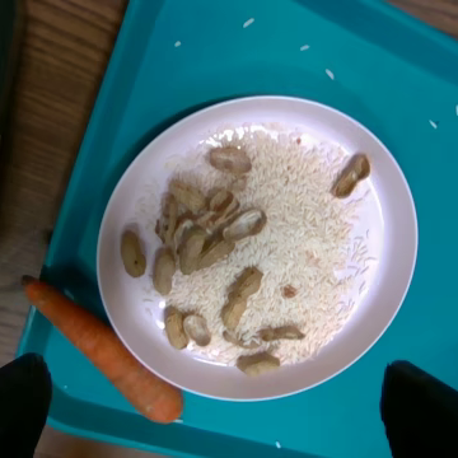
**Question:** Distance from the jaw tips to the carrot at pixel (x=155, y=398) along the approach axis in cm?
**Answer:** 10.6

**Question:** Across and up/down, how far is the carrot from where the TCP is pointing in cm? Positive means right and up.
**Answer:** -3.6, -12.7

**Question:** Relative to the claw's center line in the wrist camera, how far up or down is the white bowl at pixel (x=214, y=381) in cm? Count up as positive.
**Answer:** -13.0

